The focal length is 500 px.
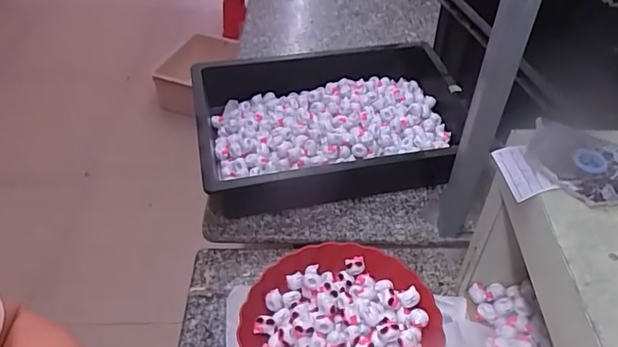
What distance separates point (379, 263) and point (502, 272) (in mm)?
162

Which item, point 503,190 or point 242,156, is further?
point 242,156

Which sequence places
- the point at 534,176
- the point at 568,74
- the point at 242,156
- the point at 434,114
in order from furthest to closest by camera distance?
the point at 568,74 > the point at 434,114 > the point at 242,156 > the point at 534,176

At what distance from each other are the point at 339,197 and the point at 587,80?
24.86 inches

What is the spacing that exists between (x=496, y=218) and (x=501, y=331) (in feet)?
0.476

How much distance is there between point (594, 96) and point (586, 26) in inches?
5.95

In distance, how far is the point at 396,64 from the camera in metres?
0.990

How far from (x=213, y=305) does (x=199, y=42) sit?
186.1cm

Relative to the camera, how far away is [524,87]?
2.655 feet

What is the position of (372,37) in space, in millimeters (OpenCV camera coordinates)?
(155, -325, 1201)

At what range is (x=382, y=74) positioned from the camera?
0.986 metres

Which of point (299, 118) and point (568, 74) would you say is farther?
point (568, 74)

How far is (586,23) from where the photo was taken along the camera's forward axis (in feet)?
3.375

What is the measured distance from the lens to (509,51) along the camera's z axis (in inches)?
21.03

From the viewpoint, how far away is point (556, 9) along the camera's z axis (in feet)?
3.550

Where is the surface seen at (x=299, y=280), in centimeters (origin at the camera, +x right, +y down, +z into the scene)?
(-1.2, 14.6, 67.4)

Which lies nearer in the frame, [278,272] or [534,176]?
[534,176]

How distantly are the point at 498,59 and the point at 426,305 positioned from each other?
0.317m

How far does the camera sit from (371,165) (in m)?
0.747

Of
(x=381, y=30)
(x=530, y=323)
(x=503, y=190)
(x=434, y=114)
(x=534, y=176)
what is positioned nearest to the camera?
(x=534, y=176)

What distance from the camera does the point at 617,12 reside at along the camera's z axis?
0.980 meters

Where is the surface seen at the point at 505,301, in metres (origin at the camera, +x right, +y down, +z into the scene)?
(0.255, 0.167, 0.630)

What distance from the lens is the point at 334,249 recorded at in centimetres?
69.8
